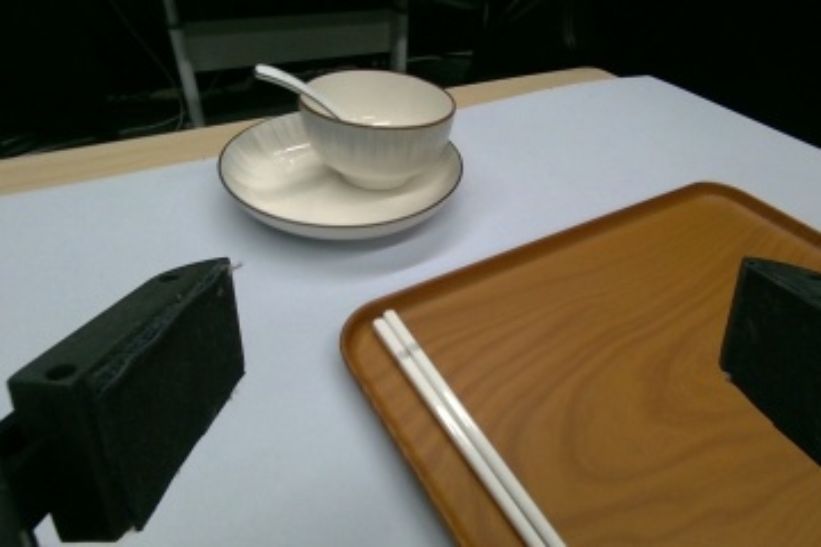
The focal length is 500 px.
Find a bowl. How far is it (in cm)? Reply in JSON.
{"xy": [381, 144], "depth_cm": 33.3}
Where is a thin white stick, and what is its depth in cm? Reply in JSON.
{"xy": [439, 381], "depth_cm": 25.7}
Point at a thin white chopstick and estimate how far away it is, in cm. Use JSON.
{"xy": [525, 518], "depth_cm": 21.3}
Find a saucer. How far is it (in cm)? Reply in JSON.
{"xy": [281, 183], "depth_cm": 38.3}
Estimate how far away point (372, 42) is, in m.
1.356
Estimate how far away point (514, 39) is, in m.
0.886
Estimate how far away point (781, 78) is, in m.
0.739
